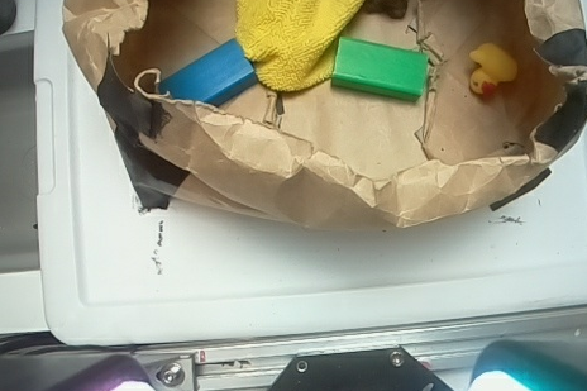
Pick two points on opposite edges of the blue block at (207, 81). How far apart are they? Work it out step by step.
True span: about 3.3 cm
Opposite edges: (196, 61), (221, 103)
Span in the image = sqrt((221 - 196)^2 + (103 - 61)^2) = 49 px
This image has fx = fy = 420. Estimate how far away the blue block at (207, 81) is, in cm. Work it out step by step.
Distance from the camera = focal length * true span / span in the image = 420 * 3.3 / 49 = 28.3 cm
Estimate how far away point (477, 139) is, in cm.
28.1
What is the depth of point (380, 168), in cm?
28.3
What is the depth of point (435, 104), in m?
0.283
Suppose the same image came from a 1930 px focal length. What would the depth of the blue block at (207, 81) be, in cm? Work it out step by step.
Distance from the camera = focal length * true span / span in the image = 1930 * 3.3 / 49 = 130.0 cm
